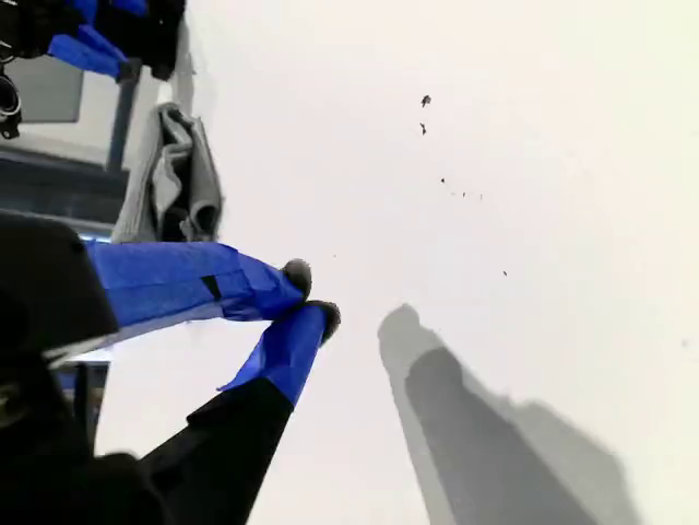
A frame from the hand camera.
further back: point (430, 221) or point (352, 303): point (352, 303)
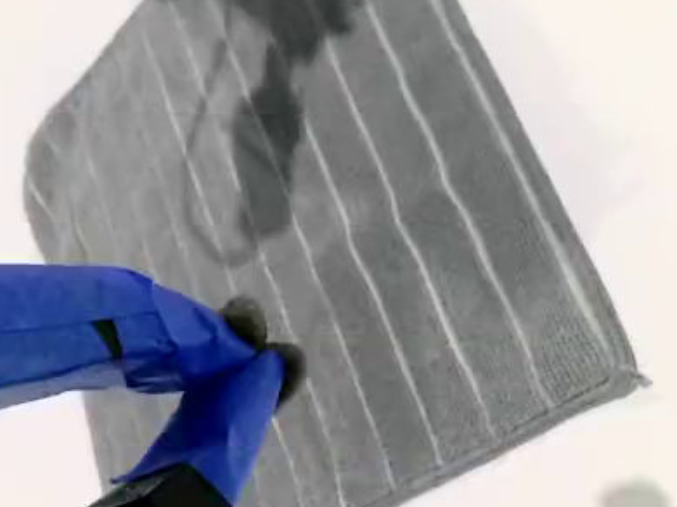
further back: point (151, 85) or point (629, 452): point (151, 85)
